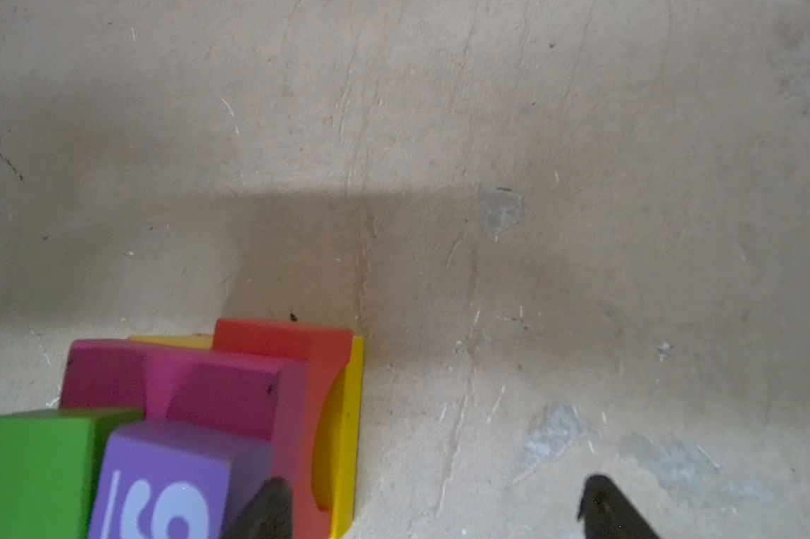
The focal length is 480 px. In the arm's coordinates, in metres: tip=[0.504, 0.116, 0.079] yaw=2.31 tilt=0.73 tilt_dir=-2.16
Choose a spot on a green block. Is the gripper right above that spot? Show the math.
Green block: at (42, 450)
Where the gripper would land: (470, 447)
Error right in the image ≈ -0.083 m
Error up in the image ≈ 0.009 m
Image right, in the arm's axes = (cos(yaw), sin(yaw)) = (cos(2.31), sin(2.31)) = (-0.674, 0.739)
Image up, in the arm's axes = (-sin(yaw), cos(yaw)) = (-0.739, -0.674)
Move = error right × image right + error up × image up = -0.083 × (-0.674, 0.739) + 0.009 × (-0.739, -0.674) = (0.049, -0.067) m
Target = tip + move = (0.504, 0.116) + (0.049, -0.067) = (0.553, 0.049) m
Distance to move = √(0.049² + (-0.067)²) = 0.083 m
Lined up (within 0.02 m)? 0.083 ≥ 0.02, so no
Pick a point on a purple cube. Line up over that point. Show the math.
Purple cube: at (183, 476)
Where the gripper would land: (470, 447)
Error right in the image ≈ -0.046 m
Error up in the image ≈ 0.006 m, after correcting for the viewing angle (in raw pixels, the point is below the landing spot)
Image right, in the arm's axes = (cos(yaw), sin(yaw)) = (cos(2.31), sin(2.31)) = (-0.674, 0.739)
Image up, in the arm's axes = (-sin(yaw), cos(yaw)) = (-0.739, -0.674)
Move = error right × image right + error up × image up = -0.046 × (-0.674, 0.739) + 0.006 × (-0.739, -0.674) = (0.027, -0.038) m
Target = tip + move = (0.504, 0.116) + (0.027, -0.038) = (0.531, 0.078) m
Distance to move = √(0.027² + (-0.038)²) = 0.047 m
Already lined up (within 0.02 m)? 0.047 ≥ 0.02, so no
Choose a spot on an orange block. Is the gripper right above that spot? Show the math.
Orange block: at (319, 345)
Where the gripper would land: (470, 447)
Error right in the image ≈ -0.035 m
Error up in the image ≈ 0.030 m
Image right, in the arm's axes = (cos(yaw), sin(yaw)) = (cos(2.31), sin(2.31)) = (-0.674, 0.739)
Image up, in the arm's axes = (-sin(yaw), cos(yaw)) = (-0.739, -0.674)
Move = error right × image right + error up × image up = -0.035 × (-0.674, 0.739) + 0.030 × (-0.739, -0.674) = (0.001, -0.046) m
Target = tip + move = (0.504, 0.116) + (0.001, -0.046) = (0.505, 0.070) m
Distance to move = √(0.001² + (-0.046)²) = 0.046 m
Lined up (within 0.02 m)? 0.046 ≥ 0.02, so no
